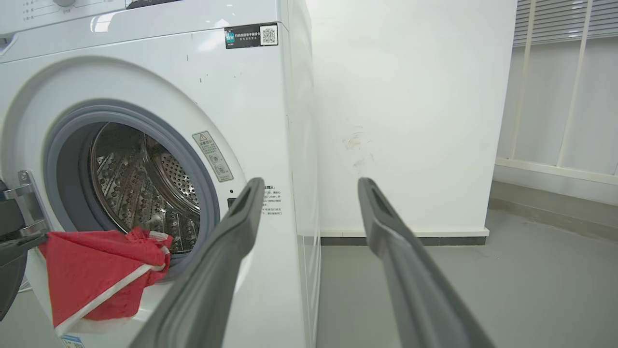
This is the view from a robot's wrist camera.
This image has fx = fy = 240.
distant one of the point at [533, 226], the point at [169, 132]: The point at [533, 226]
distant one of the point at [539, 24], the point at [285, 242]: The point at [539, 24]
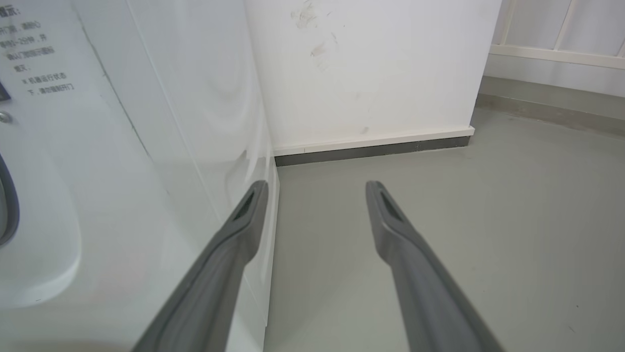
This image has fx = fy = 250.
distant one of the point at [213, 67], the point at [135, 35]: The point at [213, 67]
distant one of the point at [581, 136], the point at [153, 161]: The point at [581, 136]
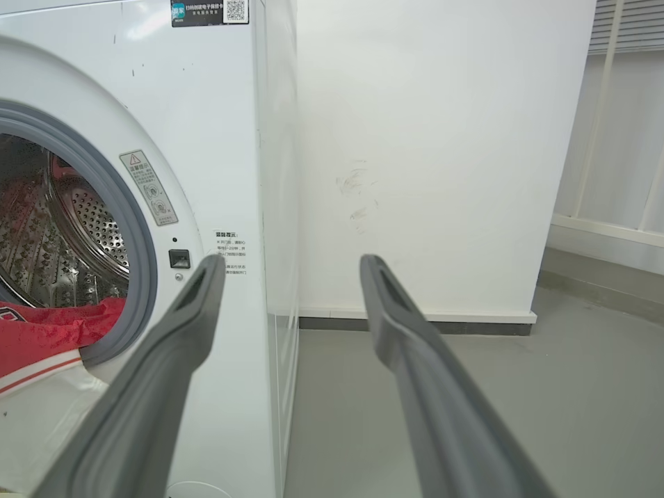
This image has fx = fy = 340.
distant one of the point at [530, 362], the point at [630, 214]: The point at [630, 214]
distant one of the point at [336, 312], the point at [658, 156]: The point at [658, 156]
